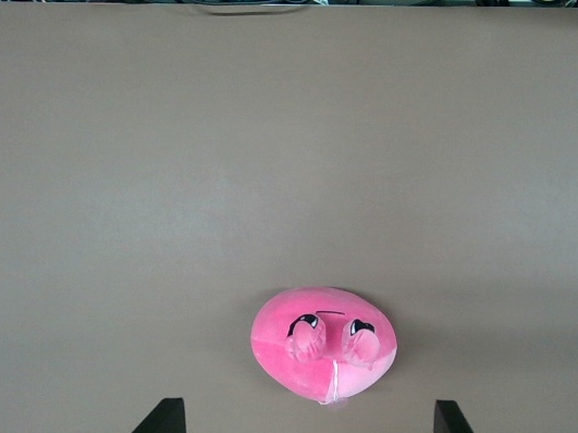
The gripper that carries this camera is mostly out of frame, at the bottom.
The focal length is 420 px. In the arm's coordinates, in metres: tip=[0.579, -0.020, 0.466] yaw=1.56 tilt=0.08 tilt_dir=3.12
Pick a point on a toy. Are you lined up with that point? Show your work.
Toy: at (322, 342)
Going straight down, the gripper lands at: (328, 316)
Error right in the picture ≈ -0.008 m
Error up in the picture ≈ -0.027 m
Picture right, in the arm's axes = (cos(yaw), sin(yaw)) = (cos(1.56), sin(1.56)) = (0.011, 1.000)
Picture up, in the arm's axes = (-sin(yaw), cos(yaw)) = (-1.000, 0.011)
Move = error right × picture right + error up × picture up = -0.008 × (0.011, 1.000) + (-0.027) × (-1.000, 0.011) = (0.027, -0.008) m
Goal = tip + move = (0.579, -0.020) + (0.027, -0.008) = (0.606, -0.028) m
Distance to move = √(0.027² + (-0.008)²) = 0.028 m
Lined up (within 0.02 m)? 0.028 ≥ 0.02, so no
